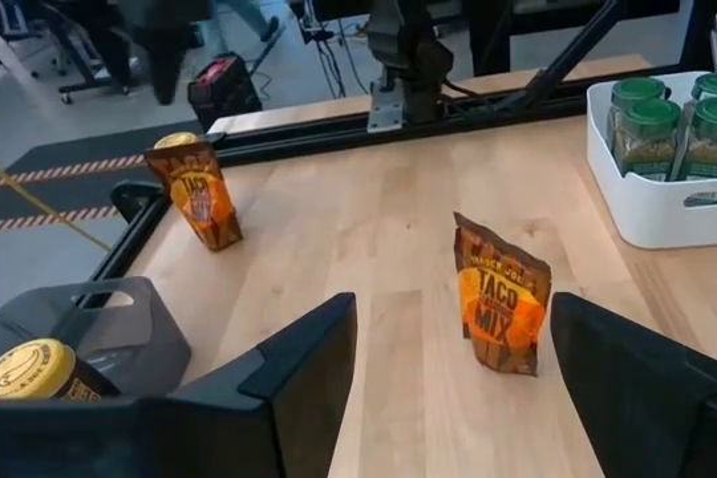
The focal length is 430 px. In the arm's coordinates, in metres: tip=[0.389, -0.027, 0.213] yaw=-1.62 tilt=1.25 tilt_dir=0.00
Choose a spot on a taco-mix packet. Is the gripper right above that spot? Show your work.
Taco-mix packet: at (502, 295)
Where the gripper would land: below the picture
Offset right in the picture ≈ 0.031 m
Offset up in the picture ≈ 0.131 m
Picture right, in the arm's axes = (cos(yaw), sin(yaw)) = (cos(-1.62), sin(-1.62)) = (-0.049, -0.999)
Picture up, in the arm's axes = (-sin(yaw), cos(yaw)) = (0.999, -0.049)
Move = offset right · picture right + offset up · picture up = 0.031 · (-0.049, -0.999) + 0.131 · (0.999, -0.049) = (0.129, -0.037) m
Target = tip + move = (0.389, -0.027) + (0.129, -0.037) = (0.518, -0.064) m
Distance to move = √(0.129² + (-0.037)²) = 0.134 m
Lined up (within 0.02 m)? 0.134 ≥ 0.02, so no
